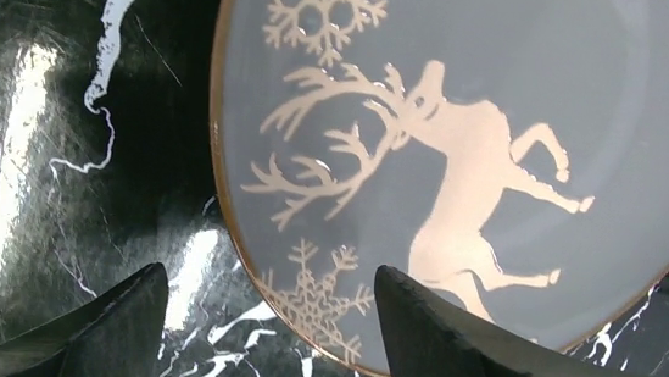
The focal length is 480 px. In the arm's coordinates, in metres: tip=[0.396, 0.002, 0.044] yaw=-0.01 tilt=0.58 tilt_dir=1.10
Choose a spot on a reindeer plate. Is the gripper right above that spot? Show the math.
Reindeer plate: at (440, 94)
Spot straight below the gripper: (272, 276)
Error right in the image ≈ 0.060 m
Error up in the image ≈ 0.055 m
Image right, in the arm's axes = (cos(yaw), sin(yaw)) = (cos(-0.01), sin(-0.01)) = (1.000, -0.010)
Image up, in the arm's axes = (-sin(yaw), cos(yaw)) = (0.010, 1.000)
Move = error right × image right + error up × image up = 0.060 × (1.000, -0.010) + 0.055 × (0.010, 1.000) = (0.061, 0.054) m
New position = tip + move = (0.396, 0.002) + (0.061, 0.054) = (0.457, 0.056) m
Distance to move = √(0.061² + 0.054²) = 0.081 m
Lined up (within 0.02 m)? 0.081 ≥ 0.02, so no
